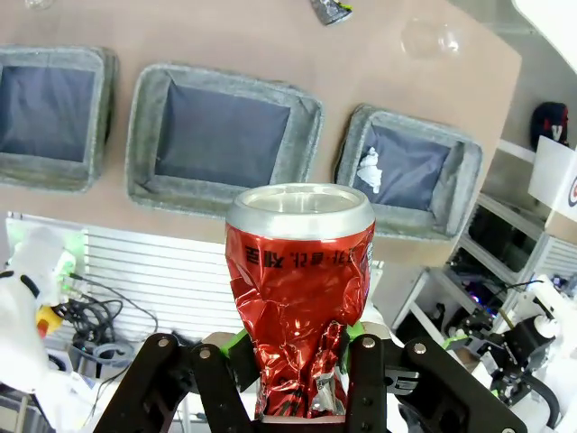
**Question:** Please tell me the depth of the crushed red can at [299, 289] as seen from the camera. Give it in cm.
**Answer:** 10.9

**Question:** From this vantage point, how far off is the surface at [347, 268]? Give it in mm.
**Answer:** 110

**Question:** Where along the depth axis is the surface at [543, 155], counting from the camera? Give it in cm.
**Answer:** 121.0

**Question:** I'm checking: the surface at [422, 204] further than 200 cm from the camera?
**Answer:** no

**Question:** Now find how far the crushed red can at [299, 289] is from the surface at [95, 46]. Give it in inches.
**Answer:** 21.2

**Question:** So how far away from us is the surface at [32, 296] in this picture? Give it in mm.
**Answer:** 508

